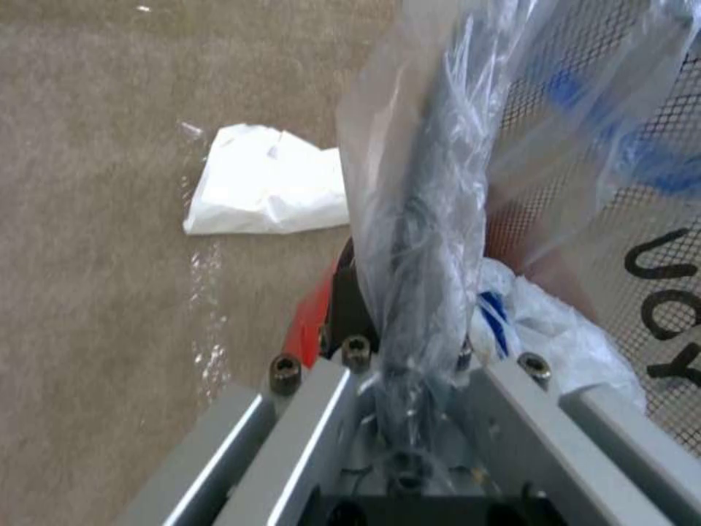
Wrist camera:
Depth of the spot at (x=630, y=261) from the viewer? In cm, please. 19.4 cm
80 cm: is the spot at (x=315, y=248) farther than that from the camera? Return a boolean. False
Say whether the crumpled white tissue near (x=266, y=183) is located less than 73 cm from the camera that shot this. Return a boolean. True
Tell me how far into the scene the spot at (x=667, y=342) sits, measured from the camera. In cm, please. 18.4 cm
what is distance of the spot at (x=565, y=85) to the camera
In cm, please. 16.1 cm
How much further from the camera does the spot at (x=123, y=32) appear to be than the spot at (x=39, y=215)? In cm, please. 7.5 cm
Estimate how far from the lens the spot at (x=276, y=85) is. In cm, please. 55.1 cm
